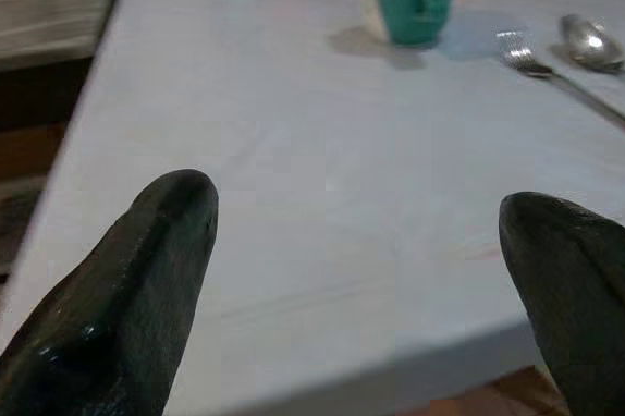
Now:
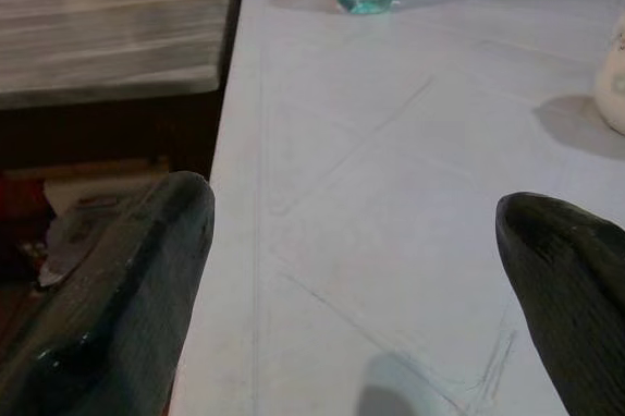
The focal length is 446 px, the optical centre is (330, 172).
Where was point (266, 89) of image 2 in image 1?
[133, 46]
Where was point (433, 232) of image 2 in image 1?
[232, 107]
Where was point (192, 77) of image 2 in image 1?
[73, 44]
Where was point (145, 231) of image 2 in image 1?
on the gripper
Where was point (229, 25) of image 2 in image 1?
[110, 7]
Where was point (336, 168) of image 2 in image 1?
[176, 84]
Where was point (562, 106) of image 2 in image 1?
[350, 32]
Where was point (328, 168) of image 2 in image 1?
[170, 84]
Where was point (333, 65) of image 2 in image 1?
[190, 25]
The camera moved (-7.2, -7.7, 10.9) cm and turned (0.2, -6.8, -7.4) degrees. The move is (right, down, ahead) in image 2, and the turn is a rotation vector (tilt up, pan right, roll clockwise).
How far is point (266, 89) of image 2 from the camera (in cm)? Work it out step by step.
Same point in image 1: (133, 46)
Lens distortion: small
Corrected for the turn = (133, 46) rotated by (-0.2, 6.8, 7.4) degrees = (210, 33)
Shift in x = 210 - 266 = -56 px
Pixels from centre = 210 - 330 = -120 px
Depth = (focal length · move right - pixels from centre · move ahead) / shift = (446 · (-7.2) - (-120) · 10.9) / (-56) = (-3211.2 - (-1308)) / (-56) = -1903.2 / (-56) = 34.0 cm
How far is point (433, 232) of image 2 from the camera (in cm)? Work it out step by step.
Same point in image 1: (232, 107)
Lens distortion: small
Corrected for the turn = (232, 107) rotated by (-0.2, 6.8, 7.4) degrees = (295, 101)
Shift in x = 295 - 433 = -138 px
Pixels from centre = 295 - 330 = -35 px
Depth = (focal length · move right - pixels from centre · move ahead) / shift = (446 · (-7.2) - (-35) · 10.9) / (-138) = (-3211.2 - (-381.5)) / (-138) = -2829.7 / (-138) = 20.5 cm
